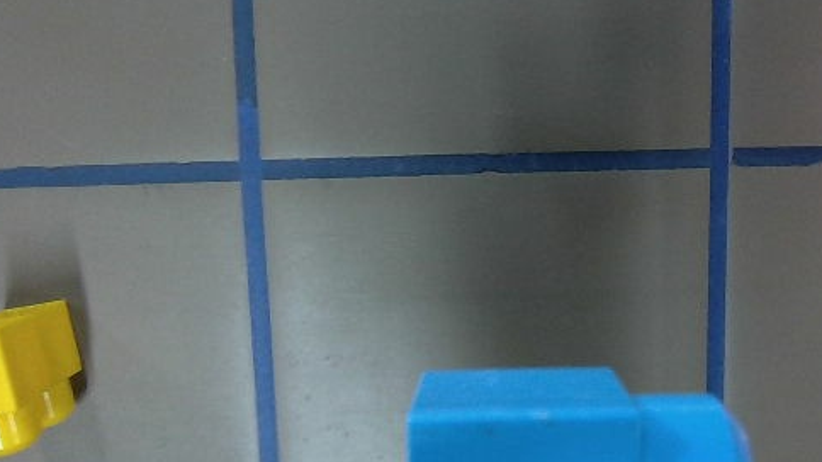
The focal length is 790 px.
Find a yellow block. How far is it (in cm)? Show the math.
Location: (28, 349)
Opposite edges: (28, 306), (28, 445)
Size in pixels = 445 - 306 = 139 px
Real size ~ 6.5 cm
Depth = focal length * real size / size in pixels = 790 * 6.5 / 139 = 36.9 cm
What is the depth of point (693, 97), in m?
0.406
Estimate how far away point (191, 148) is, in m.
0.389
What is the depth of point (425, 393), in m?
0.135
